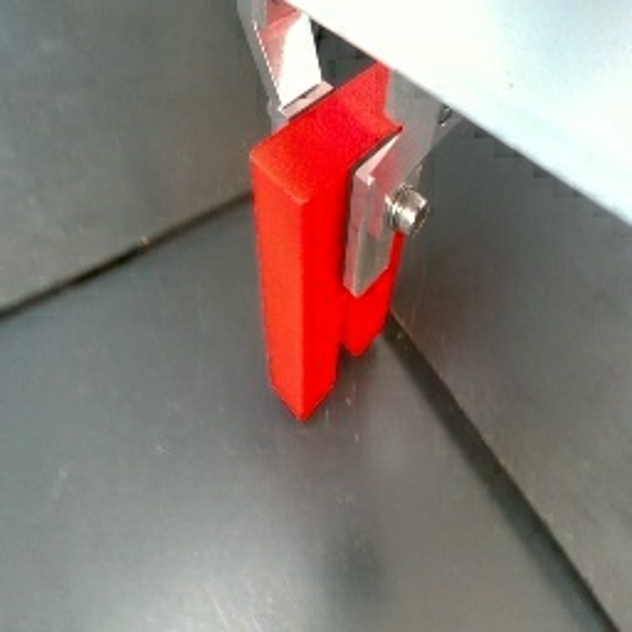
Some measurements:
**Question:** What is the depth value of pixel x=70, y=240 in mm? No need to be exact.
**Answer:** 226

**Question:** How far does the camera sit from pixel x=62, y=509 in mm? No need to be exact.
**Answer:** 172

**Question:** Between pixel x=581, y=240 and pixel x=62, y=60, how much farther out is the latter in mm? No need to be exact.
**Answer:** 54

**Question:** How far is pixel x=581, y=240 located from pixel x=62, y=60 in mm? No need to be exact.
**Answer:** 273

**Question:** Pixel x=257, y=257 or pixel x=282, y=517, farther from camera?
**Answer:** pixel x=257, y=257

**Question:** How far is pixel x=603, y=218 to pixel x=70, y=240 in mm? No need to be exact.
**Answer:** 271

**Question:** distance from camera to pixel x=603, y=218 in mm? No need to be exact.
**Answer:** 158

